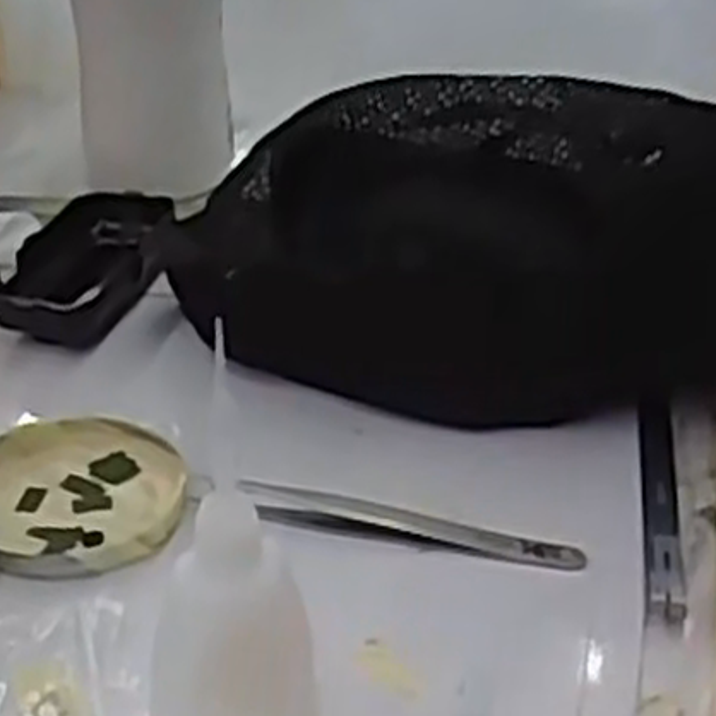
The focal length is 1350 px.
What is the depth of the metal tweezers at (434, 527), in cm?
43.9
